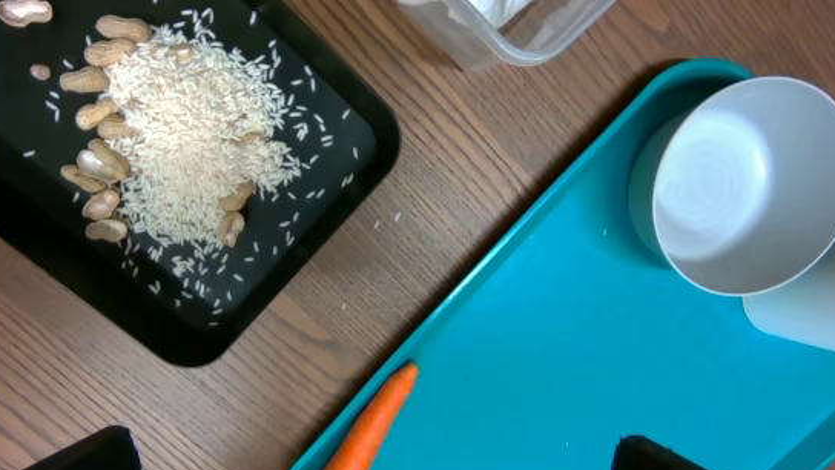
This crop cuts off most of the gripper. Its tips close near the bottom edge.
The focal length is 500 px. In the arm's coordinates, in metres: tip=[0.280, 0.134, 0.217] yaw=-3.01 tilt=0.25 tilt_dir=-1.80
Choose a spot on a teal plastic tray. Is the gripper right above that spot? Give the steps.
Teal plastic tray: at (574, 350)
Where the gripper would land: (342, 253)
Gap right in the image ≈ 0.157 m
Gap up in the image ≈ -0.068 m
Image right, in the arm's axes = (cos(yaw), sin(yaw)) = (cos(-3.01), sin(-3.01)) = (-0.991, -0.131)
Image up, in the arm's axes = (-sin(yaw), cos(yaw)) = (0.131, -0.991)
Move = gap right · image right + gap up · image up = 0.157 · (-0.991, -0.131) + (-0.068) · (0.131, -0.991) = (-0.164, 0.047) m
Goal = tip + move = (0.280, 0.134) + (-0.164, 0.047) = (0.116, 0.181) m
Length of the move = √((-0.164)² + 0.047²) = 0.171 m
Lined up (within 0.02 m)? 0.171 ≥ 0.02, so no
